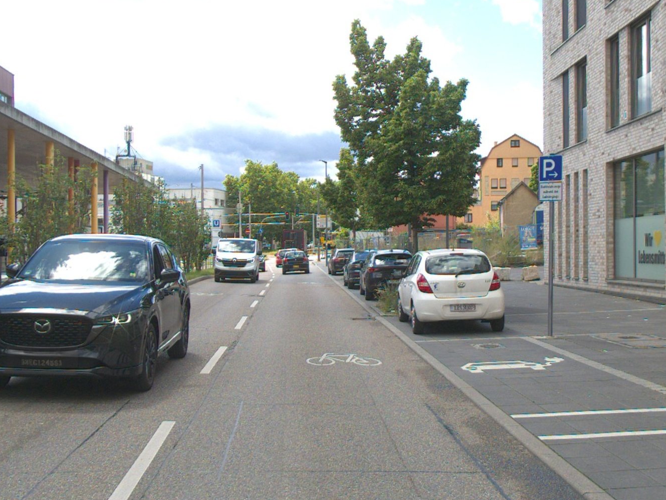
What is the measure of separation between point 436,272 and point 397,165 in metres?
7.15

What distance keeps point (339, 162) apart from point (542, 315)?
73.6 feet

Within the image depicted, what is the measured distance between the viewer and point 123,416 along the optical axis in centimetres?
754

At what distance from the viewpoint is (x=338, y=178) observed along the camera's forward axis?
130 ft

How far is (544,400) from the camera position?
325 inches

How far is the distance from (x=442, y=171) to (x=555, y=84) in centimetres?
1139

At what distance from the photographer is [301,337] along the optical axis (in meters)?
14.3

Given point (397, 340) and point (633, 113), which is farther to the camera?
point (633, 113)

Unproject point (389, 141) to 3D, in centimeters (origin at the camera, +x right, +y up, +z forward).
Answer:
(135, 248, 1931)

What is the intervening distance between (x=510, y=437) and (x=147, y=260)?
5.79m

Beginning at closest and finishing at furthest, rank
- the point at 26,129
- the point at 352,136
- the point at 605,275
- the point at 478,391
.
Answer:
the point at 478,391
the point at 352,136
the point at 605,275
the point at 26,129

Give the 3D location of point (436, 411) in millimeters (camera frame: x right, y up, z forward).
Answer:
(1032, -1534, 8005)

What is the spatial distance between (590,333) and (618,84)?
37.5 ft

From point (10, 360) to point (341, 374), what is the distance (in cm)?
393

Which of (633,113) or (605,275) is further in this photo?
(605,275)

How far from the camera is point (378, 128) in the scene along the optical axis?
20.6 metres

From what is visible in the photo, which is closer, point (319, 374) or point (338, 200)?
point (319, 374)

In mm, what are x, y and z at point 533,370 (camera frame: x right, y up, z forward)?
(2551, -1457, 10221)

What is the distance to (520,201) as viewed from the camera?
240 ft

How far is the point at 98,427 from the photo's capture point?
7.11 metres

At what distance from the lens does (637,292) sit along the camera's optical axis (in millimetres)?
21097

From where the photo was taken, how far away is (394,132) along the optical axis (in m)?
19.0

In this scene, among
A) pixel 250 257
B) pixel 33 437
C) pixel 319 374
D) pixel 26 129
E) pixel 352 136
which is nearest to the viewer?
pixel 33 437
